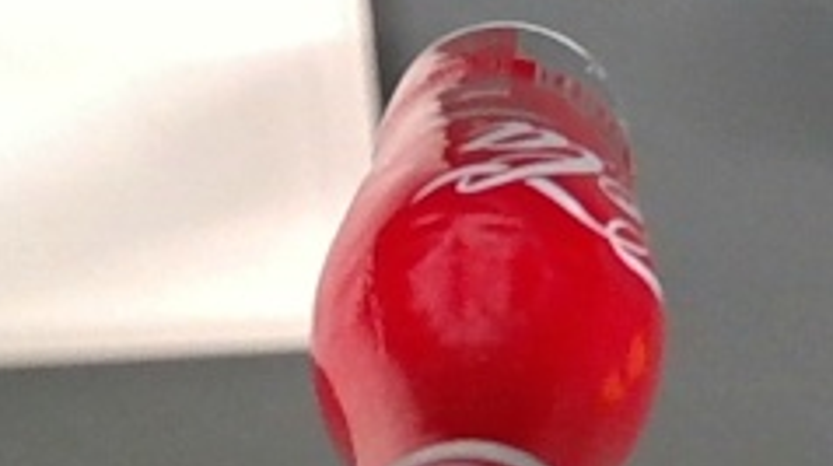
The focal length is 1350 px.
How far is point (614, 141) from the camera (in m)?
0.24
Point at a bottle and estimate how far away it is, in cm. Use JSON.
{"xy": [491, 306], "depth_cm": 17.0}
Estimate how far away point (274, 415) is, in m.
0.48
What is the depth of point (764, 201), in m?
0.46
